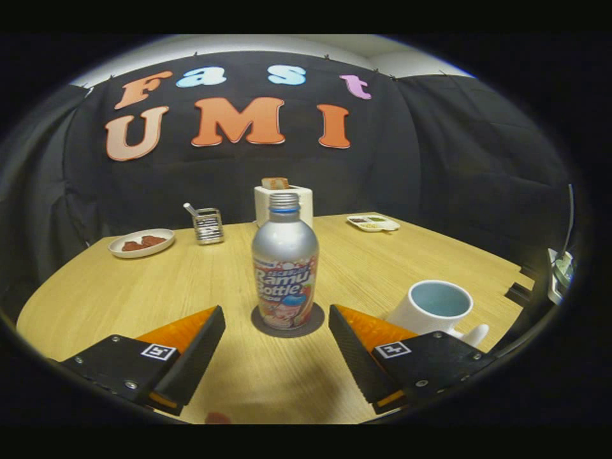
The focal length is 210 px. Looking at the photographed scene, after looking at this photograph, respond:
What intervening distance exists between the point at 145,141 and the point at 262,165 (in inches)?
16.53

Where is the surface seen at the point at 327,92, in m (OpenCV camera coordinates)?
(0.108, -0.570, 0.601)

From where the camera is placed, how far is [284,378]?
0.142m

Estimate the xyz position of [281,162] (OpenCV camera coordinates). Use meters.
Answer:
(-0.074, -0.254, 0.652)

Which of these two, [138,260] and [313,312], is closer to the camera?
[313,312]

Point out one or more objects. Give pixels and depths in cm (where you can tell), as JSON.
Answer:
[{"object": "shallow white dish", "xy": [373, 223], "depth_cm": 59.4}, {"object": "little wire holder", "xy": [207, 225]}, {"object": "dark round coaster", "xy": [292, 333], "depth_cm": 20.1}, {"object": "cup", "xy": [434, 308], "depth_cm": 19.0}, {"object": "small white plate", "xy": [141, 243], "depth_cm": 41.7}, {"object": "white toaster", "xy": [305, 203], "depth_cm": 42.2}]

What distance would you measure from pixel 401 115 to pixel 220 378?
43.02 inches

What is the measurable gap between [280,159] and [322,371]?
65.3 cm

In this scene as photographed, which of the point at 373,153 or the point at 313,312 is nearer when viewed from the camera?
the point at 313,312

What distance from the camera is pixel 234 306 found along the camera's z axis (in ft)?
0.782

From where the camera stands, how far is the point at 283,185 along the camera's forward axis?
18.35 inches

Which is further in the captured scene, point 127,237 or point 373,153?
point 373,153

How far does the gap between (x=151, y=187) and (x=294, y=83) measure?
0.645m

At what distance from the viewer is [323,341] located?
0.191 metres

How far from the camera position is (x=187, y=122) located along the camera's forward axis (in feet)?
1.647

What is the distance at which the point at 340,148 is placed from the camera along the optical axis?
696mm

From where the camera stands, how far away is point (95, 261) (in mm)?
310

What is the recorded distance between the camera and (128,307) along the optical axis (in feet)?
0.651
